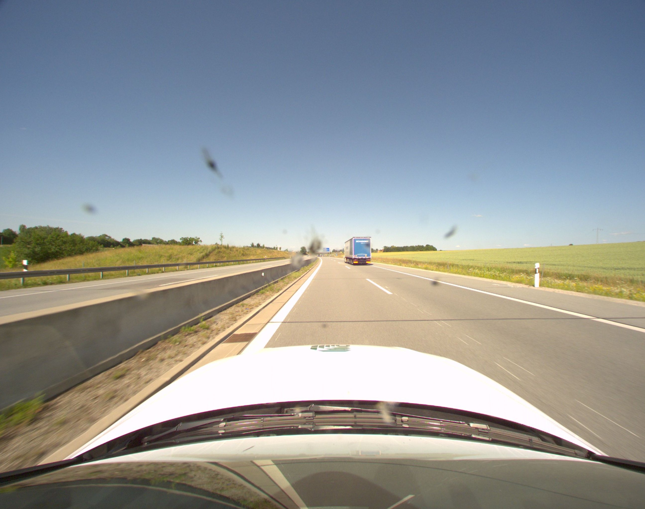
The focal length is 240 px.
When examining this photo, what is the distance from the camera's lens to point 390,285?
38.4ft

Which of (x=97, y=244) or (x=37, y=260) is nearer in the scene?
(x=37, y=260)

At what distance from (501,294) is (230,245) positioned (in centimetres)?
5752

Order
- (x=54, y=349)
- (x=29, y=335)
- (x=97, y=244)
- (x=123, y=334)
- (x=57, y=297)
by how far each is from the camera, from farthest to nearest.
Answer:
(x=97, y=244) → (x=57, y=297) → (x=123, y=334) → (x=54, y=349) → (x=29, y=335)

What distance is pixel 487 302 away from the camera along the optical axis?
726cm

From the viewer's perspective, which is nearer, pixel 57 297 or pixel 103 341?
pixel 103 341

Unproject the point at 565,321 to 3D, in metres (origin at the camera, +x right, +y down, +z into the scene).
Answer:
(5.16, 1.46, 5.23)

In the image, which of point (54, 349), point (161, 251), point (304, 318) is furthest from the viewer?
point (161, 251)

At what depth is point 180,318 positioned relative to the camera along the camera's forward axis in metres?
4.80

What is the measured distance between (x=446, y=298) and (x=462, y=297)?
0.66 m

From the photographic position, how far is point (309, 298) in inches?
340

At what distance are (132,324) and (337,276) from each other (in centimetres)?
1372

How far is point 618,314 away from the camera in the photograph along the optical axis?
225 inches

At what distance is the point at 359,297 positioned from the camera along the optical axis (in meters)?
8.52

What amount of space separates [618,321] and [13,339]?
9.83 meters

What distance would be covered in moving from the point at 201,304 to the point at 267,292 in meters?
3.74

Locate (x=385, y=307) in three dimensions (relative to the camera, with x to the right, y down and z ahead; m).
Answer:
(1.69, 1.54, 6.91)

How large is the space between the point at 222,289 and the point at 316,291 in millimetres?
4268

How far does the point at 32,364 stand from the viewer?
2.49m

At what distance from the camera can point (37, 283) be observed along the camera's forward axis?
12310 millimetres

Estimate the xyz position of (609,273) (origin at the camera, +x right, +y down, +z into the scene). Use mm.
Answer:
(28423, 1987, 24322)

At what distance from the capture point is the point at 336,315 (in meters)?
6.12

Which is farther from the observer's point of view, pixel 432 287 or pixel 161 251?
pixel 161 251
